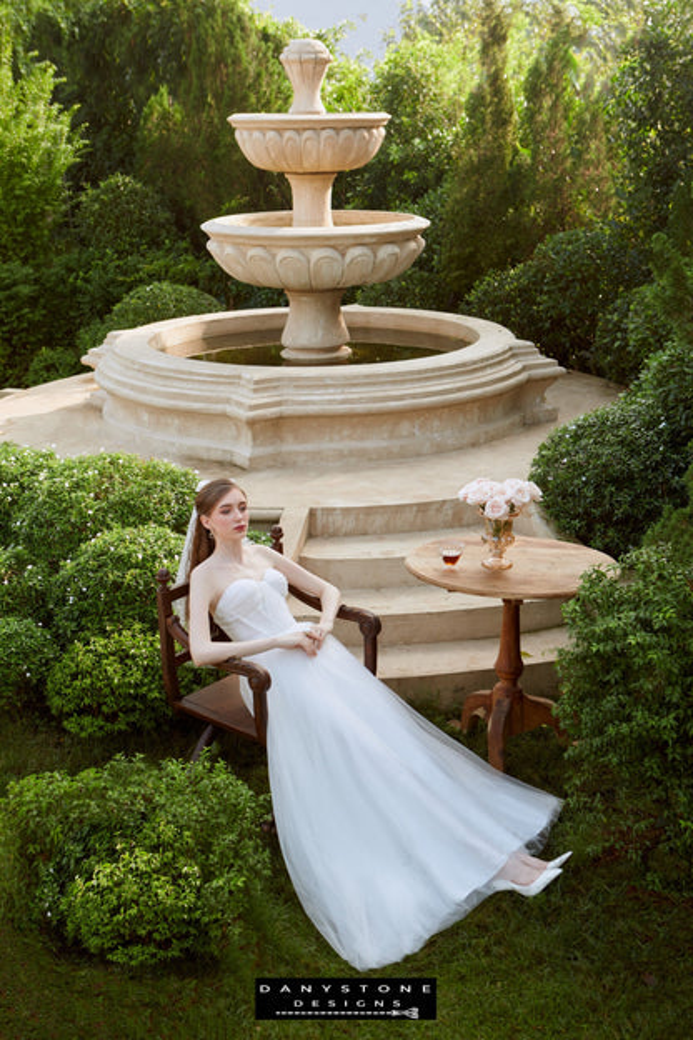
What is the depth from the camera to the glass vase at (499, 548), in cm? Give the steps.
Edges: (499, 519), (496, 571)
True span across the line of sight ≈ 25.5 cm
Span in the image = √((499 - 496)² + (571 - 519)²) = 52 px
Focal length ≈ 1210 px
Depth = focal length × true span / span in the image = 1210 × 25.5 / 52 = 593.4 cm
